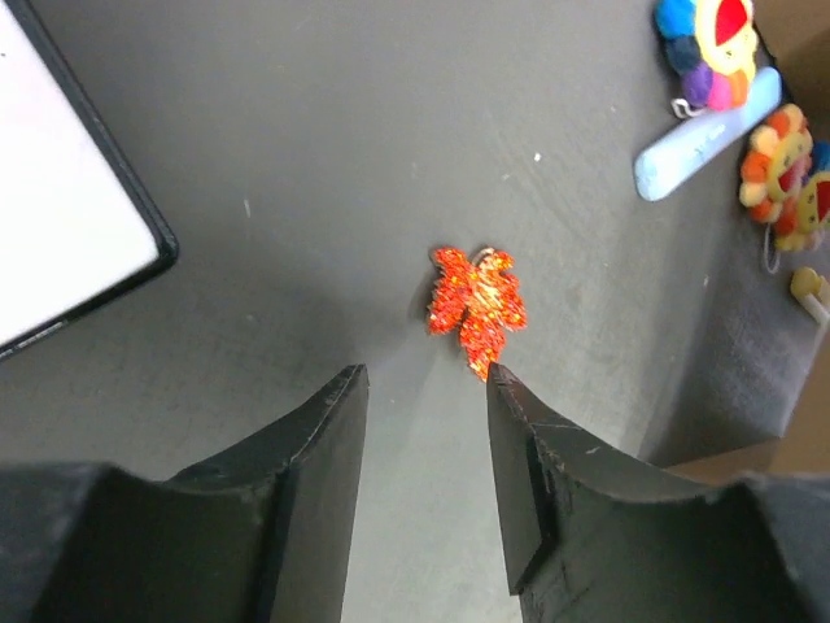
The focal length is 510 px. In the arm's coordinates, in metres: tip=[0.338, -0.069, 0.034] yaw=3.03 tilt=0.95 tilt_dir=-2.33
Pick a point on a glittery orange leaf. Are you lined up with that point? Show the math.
Glittery orange leaf: at (479, 301)
Going straight down, the gripper lands at: (387, 364)
Offset right in the picture ≈ 0.033 m
Offset up in the picture ≈ 0.019 m
Picture right, in the arm's axes = (cos(yaw), sin(yaw)) = (cos(3.03), sin(3.03)) = (-0.994, 0.111)
Picture up, in the arm's axes = (-sin(yaw), cos(yaw)) = (-0.111, -0.994)
Move = offset right * picture right + offset up * picture up = 0.033 * (-0.994, 0.111) + 0.019 * (-0.111, -0.994) = (-0.035, -0.015) m
Goal = tip + move = (0.338, -0.069) + (-0.035, -0.015) = (0.303, -0.084) m
Length of the move = sqrt((-0.035)^2 + (-0.015)^2) = 0.038 m
Lined up (within 0.02 m)? 0.038 >= 0.02, so no
